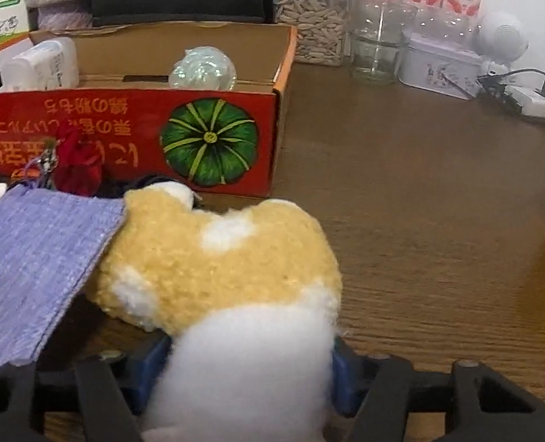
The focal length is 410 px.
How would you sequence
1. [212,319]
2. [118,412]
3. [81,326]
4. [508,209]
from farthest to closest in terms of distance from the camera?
[508,209]
[81,326]
[212,319]
[118,412]

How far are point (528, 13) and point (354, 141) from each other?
474mm

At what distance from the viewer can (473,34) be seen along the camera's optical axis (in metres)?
0.51

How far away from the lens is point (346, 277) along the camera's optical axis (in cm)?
21.1

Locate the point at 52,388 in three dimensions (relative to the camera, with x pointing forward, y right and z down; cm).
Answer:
(7.9, -5.0, 3.9)

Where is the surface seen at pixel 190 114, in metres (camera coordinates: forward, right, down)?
(0.226, -0.046, -0.061)

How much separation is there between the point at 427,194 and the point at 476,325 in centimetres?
12.2

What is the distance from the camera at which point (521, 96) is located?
485 mm

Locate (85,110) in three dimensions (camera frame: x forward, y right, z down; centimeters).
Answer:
(22.6, -11.3, -6.9)

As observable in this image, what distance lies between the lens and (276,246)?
125 millimetres

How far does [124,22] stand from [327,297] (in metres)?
0.55

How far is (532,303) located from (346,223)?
0.13 meters

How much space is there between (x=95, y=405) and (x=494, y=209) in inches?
11.67

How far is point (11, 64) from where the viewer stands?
31.8 centimetres

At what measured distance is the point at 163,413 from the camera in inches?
3.65

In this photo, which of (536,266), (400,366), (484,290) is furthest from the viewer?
(536,266)

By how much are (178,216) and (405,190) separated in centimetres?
19.8

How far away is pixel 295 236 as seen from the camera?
5.07 inches

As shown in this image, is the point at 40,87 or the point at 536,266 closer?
the point at 536,266

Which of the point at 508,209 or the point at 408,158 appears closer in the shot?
the point at 508,209

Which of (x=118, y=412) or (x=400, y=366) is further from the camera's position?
(x=400, y=366)

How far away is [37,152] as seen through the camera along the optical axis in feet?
0.81

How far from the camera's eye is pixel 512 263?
0.23 metres
